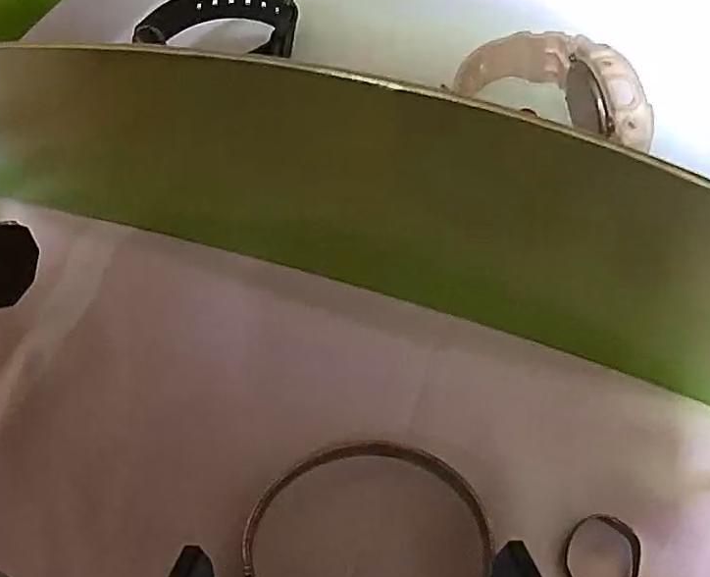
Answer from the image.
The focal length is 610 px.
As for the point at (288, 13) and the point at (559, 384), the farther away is the point at (288, 13).
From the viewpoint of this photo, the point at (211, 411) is 14.7 cm away.
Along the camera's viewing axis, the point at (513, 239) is 12.8 cm out.
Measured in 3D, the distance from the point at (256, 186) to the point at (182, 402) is 5.7 cm.
